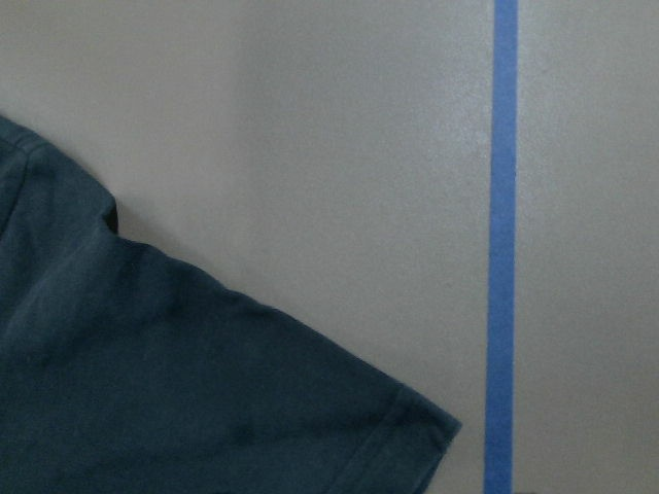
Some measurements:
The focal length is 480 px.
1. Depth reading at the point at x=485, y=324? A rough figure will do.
187 millimetres
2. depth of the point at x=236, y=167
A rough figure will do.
218 millimetres
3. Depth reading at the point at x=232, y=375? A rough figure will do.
197 millimetres
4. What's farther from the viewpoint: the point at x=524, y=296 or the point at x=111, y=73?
The point at x=111, y=73
